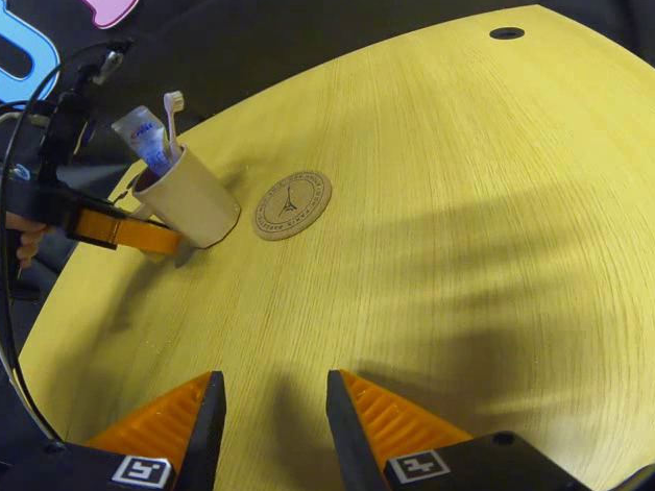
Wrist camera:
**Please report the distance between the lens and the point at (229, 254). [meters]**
Estimated at 0.326 meters.

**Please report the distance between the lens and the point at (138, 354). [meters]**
Estimated at 0.297 meters.

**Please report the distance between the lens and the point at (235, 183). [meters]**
Estimated at 0.409 meters.

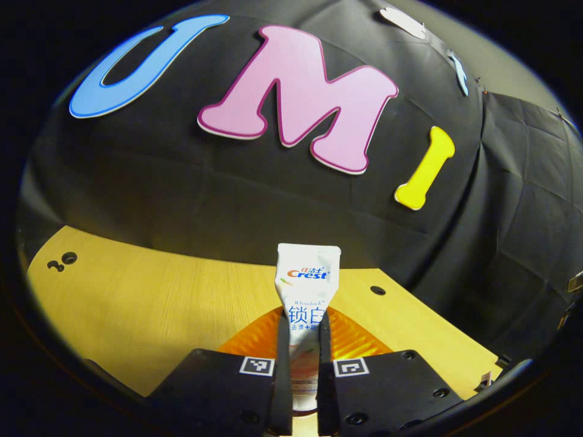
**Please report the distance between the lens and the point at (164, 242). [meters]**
Estimated at 0.376 meters.

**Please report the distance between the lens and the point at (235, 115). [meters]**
Estimated at 0.277 meters.

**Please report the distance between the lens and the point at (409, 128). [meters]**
Estimated at 0.367 meters.

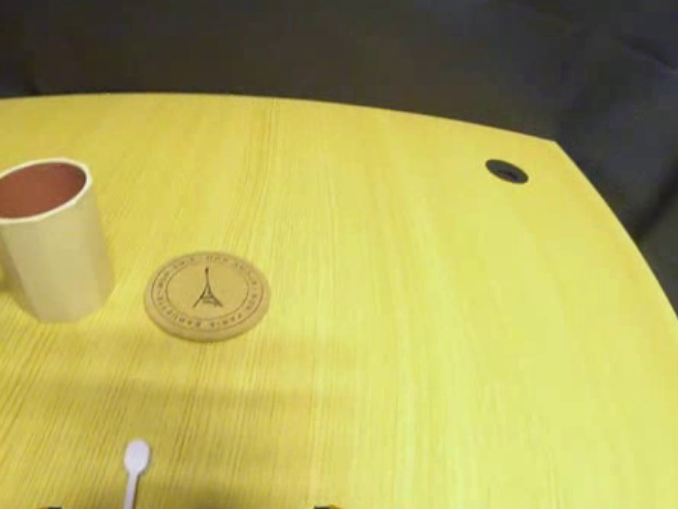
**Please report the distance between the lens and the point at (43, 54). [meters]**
Estimated at 0.508 meters.

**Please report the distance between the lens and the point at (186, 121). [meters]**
Estimated at 0.547 meters.

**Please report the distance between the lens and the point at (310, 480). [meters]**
Estimated at 0.243 meters.

